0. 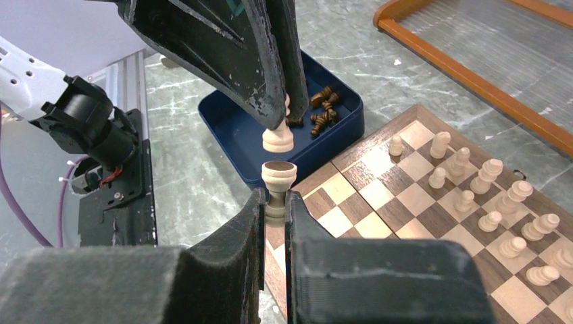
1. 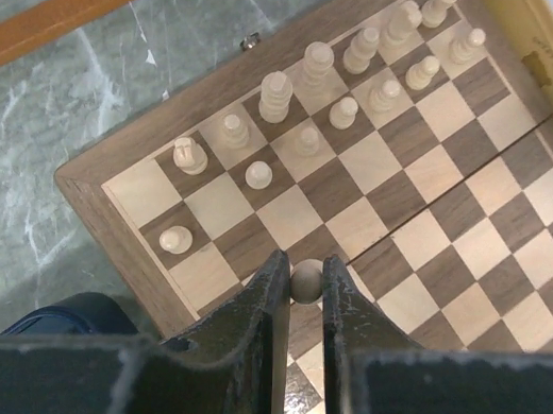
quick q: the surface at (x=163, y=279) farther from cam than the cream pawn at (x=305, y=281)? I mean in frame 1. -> Yes
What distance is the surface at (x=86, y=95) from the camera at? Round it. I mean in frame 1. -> The surface at (x=86, y=95) sits about 31cm away.
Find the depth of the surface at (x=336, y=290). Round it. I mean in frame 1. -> Its depth is about 11cm.
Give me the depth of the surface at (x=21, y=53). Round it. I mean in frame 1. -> It's roughly 29cm from the lens.
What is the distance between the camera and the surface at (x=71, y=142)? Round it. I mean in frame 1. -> Approximately 30cm.
